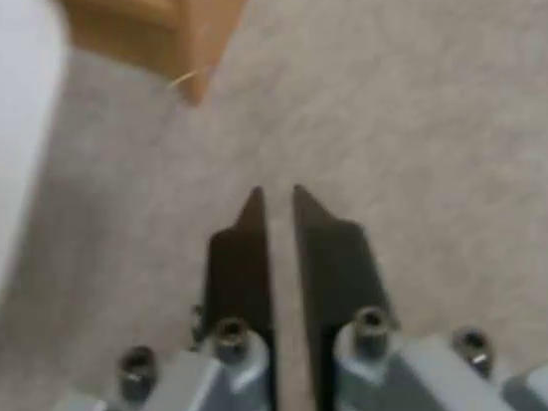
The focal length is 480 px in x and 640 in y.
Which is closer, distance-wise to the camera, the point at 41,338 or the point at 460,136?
the point at 41,338

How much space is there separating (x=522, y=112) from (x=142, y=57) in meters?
0.348

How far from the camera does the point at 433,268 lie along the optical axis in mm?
376

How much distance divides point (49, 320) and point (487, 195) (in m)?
0.348

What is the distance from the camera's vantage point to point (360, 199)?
0.398 m

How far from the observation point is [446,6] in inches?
19.76

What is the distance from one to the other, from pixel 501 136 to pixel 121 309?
0.338m

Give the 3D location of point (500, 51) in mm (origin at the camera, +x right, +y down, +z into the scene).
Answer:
(220, -113, 478)

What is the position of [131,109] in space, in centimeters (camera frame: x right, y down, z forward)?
(-12.6, -6.4, 41.9)

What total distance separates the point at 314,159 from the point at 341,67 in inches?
3.54

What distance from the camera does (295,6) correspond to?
49.0 centimetres

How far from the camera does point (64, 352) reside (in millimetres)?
323

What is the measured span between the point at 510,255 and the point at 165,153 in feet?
0.925

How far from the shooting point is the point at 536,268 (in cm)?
38.4

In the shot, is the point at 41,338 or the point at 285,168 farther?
the point at 285,168

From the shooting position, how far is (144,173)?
0.393 metres

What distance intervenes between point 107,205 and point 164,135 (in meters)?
0.068

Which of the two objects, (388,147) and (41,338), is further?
(388,147)

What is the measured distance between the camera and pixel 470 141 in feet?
1.417

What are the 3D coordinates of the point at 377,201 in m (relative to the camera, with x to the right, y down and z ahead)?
(0.083, -0.003, 0.398)

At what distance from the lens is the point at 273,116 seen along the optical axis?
42.9 cm
